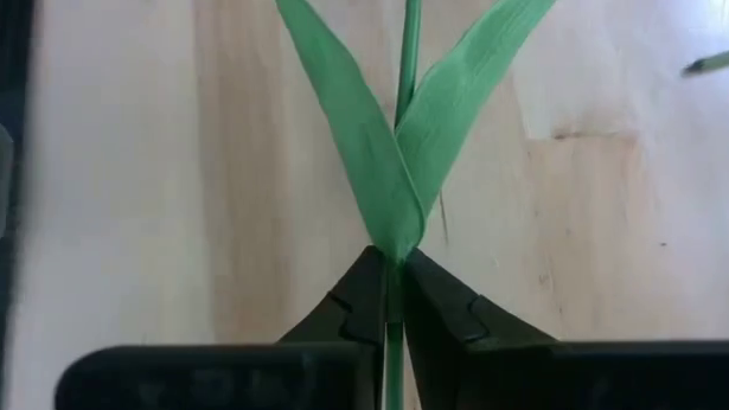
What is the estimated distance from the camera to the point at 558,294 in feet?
0.425

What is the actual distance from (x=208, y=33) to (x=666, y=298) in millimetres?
191

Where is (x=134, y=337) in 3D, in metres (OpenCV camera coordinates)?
(-0.076, 0.044, 0.127)

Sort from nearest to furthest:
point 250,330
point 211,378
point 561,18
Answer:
point 211,378, point 250,330, point 561,18

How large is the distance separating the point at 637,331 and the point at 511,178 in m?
0.065

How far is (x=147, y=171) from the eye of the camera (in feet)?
0.451

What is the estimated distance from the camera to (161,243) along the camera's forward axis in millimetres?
133

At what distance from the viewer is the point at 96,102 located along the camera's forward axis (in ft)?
0.467

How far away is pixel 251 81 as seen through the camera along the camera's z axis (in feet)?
0.473

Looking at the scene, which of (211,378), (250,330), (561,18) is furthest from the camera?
(561,18)

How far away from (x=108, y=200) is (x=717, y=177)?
0.218 meters

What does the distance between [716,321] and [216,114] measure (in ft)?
0.614

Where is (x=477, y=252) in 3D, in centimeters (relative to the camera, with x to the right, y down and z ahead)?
(3.8, 1.6, 13.2)

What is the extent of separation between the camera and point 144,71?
14.5 cm

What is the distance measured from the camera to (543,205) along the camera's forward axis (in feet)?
0.444

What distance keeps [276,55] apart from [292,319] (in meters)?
0.097

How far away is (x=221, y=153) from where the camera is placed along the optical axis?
0.139 meters

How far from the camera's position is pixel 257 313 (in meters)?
0.129

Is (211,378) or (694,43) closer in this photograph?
(211,378)

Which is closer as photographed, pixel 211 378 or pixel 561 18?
pixel 211 378

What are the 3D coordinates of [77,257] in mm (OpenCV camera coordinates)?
(-99, 18, 132)

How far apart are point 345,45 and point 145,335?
0.124 m
